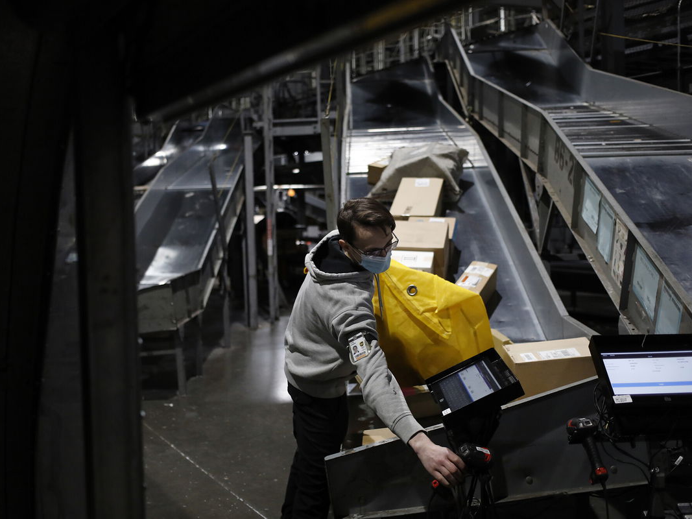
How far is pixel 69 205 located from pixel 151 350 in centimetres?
583

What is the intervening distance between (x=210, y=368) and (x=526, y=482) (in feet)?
16.3

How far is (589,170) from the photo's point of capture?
185 inches

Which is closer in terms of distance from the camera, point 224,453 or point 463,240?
point 224,453

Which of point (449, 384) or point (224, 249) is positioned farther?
point (224, 249)

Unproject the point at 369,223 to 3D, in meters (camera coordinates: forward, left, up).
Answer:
(2.38, -0.10, 0.15)

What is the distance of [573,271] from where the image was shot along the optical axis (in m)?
9.16

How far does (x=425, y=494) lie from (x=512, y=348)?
46.4 inches

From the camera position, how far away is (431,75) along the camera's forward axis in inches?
563

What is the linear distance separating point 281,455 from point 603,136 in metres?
4.91

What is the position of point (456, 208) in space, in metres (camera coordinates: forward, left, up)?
(6.46, -1.22, 0.56)

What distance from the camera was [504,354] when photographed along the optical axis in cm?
352

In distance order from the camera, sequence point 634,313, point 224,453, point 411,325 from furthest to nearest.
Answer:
point 224,453, point 634,313, point 411,325

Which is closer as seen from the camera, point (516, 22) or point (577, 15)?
point (577, 15)

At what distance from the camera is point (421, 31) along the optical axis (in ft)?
59.4

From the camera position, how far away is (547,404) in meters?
2.70

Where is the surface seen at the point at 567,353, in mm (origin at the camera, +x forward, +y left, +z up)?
(3367, -1269, -540)

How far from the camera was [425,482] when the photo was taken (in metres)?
2.65

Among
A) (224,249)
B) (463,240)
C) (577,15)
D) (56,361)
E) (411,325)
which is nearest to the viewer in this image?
(56,361)

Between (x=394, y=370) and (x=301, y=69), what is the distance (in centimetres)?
250

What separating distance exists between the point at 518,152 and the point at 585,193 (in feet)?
10.2

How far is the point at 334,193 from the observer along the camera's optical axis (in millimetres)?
4800

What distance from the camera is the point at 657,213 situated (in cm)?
429
